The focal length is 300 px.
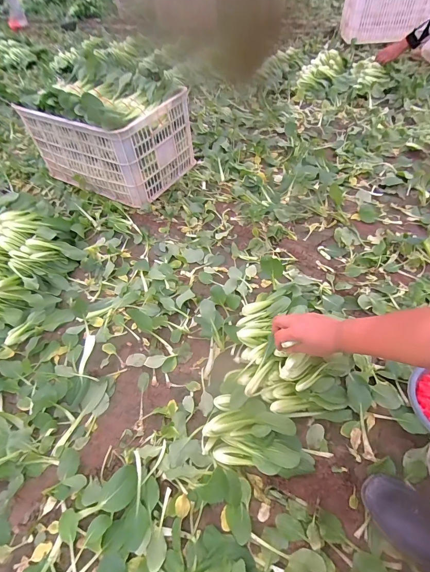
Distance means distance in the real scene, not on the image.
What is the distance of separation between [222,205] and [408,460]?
92.1 cm

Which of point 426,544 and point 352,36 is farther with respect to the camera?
point 352,36

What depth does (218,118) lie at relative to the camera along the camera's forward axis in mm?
1599

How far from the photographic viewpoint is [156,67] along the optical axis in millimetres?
1899

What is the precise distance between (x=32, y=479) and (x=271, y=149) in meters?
1.382

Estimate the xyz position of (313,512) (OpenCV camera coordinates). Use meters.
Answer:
(0.186, 0.428, 0.573)

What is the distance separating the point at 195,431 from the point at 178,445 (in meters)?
0.046

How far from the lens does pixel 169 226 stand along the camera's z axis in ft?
3.625

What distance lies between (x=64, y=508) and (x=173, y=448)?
0.229m

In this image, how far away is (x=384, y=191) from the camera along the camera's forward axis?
1.123 meters

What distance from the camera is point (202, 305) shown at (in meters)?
0.807

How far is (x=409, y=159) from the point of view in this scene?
120.4 centimetres

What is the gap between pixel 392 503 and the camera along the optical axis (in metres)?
0.552

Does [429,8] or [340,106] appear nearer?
[340,106]

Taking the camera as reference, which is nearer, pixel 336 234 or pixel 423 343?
pixel 423 343

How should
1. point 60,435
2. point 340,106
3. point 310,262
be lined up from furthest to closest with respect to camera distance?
1. point 340,106
2. point 310,262
3. point 60,435

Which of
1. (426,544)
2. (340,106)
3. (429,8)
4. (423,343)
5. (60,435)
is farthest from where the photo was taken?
(429,8)

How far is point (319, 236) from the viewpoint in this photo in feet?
3.278

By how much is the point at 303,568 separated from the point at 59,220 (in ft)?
3.754

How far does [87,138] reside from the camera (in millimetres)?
1039

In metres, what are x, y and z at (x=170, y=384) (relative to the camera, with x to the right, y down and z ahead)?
(-0.112, 0.248, 0.766)

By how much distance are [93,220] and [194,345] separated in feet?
2.161

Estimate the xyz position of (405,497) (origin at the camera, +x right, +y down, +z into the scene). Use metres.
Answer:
(0.345, 0.383, 0.549)
